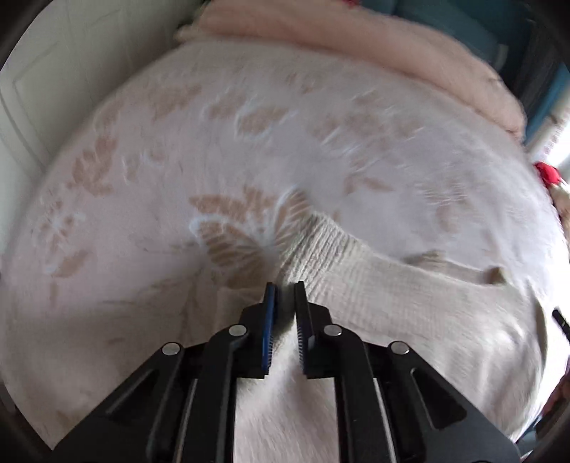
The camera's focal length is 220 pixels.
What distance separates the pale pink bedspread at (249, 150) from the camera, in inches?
9.3
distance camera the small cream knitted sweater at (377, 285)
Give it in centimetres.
18.9
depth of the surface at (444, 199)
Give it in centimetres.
24.9
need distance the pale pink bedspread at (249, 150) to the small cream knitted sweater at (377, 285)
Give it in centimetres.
19.7
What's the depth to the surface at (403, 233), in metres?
0.214
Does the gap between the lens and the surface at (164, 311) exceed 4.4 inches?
yep
